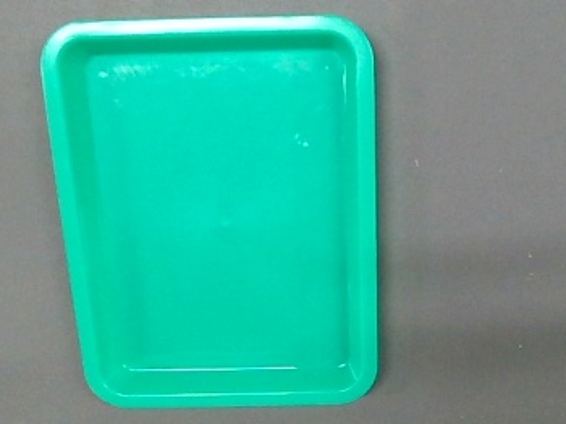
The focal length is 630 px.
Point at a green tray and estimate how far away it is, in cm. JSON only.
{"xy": [220, 211], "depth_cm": 54.9}
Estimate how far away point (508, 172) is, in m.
0.541
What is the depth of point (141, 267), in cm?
56.2
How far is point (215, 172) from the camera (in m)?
0.540
